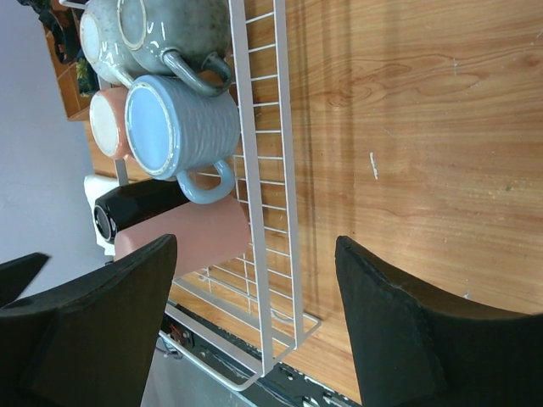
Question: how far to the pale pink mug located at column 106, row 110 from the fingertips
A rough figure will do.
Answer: 305 mm.

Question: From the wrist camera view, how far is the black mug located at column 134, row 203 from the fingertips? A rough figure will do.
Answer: 285 mm.

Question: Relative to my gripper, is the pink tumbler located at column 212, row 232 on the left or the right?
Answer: Left.

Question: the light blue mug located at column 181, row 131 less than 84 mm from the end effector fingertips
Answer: No.

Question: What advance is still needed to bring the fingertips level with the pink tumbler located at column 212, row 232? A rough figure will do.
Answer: 126 mm.

